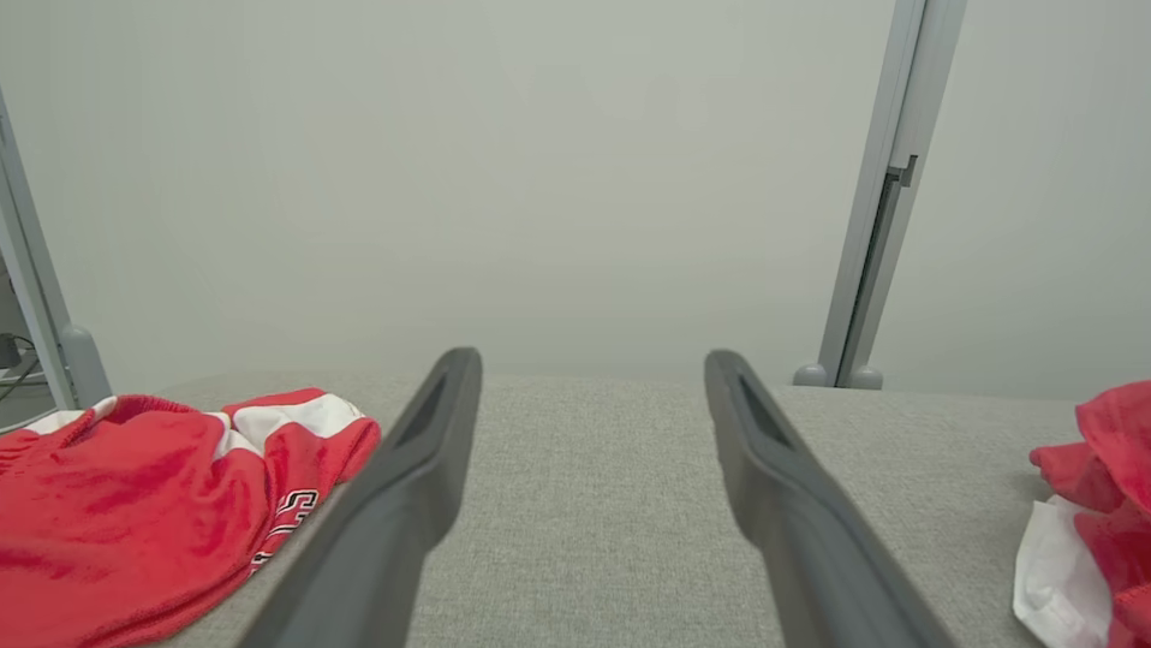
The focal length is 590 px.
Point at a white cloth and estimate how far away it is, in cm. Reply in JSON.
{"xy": [1062, 600], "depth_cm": 25.3}
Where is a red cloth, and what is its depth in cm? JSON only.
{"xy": [59, 540], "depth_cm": 24.4}
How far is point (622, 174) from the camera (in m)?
0.65
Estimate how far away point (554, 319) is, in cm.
72.9
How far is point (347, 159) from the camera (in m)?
0.65
